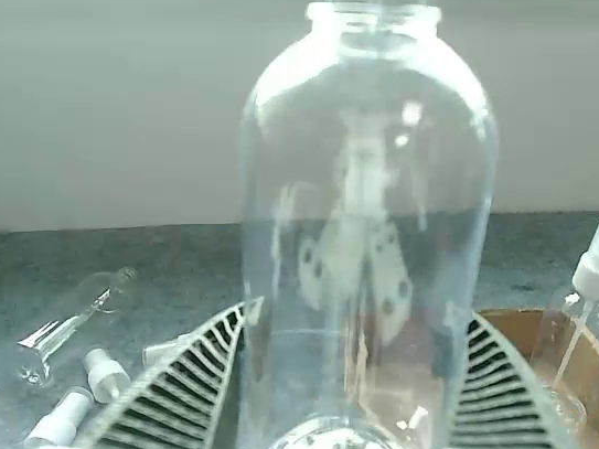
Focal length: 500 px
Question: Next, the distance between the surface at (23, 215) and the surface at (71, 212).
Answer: 4.8 centimetres

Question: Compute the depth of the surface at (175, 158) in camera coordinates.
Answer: 50.7 centimetres

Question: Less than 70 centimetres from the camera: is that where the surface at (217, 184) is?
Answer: yes

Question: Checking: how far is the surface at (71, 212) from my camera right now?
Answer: 53.2 centimetres

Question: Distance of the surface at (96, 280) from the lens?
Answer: 43.9 centimetres

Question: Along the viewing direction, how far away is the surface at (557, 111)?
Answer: 49.3 centimetres

